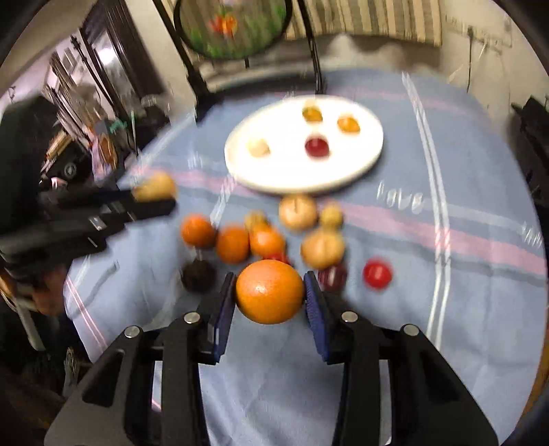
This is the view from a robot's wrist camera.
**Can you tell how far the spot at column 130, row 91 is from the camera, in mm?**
1138 mm

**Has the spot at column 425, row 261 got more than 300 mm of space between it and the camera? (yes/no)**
no

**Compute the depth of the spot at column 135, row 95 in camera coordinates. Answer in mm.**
1164 mm

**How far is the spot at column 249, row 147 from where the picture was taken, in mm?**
320 mm

